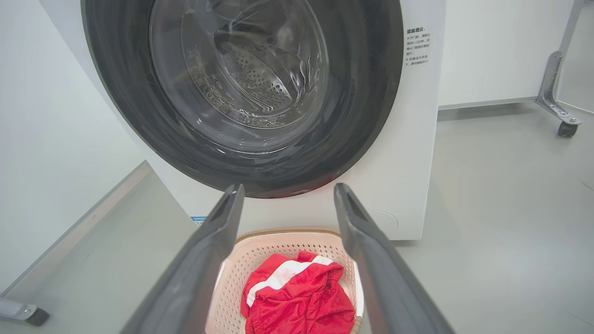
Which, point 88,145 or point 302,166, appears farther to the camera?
point 88,145

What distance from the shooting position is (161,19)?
0.34m

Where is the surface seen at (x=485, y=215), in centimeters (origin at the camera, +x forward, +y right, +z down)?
(56.3, 47.5, 7.6)

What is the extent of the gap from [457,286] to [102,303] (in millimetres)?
931

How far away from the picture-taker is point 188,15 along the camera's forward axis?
349 millimetres

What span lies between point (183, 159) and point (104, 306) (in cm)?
54.8

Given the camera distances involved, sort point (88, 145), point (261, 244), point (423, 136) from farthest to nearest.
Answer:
point (88, 145), point (261, 244), point (423, 136)

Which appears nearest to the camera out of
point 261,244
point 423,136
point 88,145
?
point 423,136

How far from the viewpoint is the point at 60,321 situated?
2.032ft

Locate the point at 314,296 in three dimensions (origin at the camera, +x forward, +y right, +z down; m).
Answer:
(0.422, 0.032, 0.208)

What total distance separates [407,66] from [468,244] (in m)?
0.43

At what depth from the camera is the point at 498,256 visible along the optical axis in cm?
47.4

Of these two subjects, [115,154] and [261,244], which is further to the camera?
[115,154]

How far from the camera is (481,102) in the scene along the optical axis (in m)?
0.83

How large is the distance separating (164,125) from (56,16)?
0.23 metres

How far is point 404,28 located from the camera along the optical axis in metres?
0.29

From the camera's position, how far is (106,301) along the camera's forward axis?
0.65m

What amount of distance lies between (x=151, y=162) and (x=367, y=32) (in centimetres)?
49.8

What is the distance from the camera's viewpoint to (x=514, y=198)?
1.893 feet

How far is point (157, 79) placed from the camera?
39.6 centimetres

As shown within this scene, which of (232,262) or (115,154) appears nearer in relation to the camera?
(232,262)

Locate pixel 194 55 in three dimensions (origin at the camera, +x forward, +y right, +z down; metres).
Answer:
(0.397, -0.182, -0.229)

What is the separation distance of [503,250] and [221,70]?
69.1 centimetres
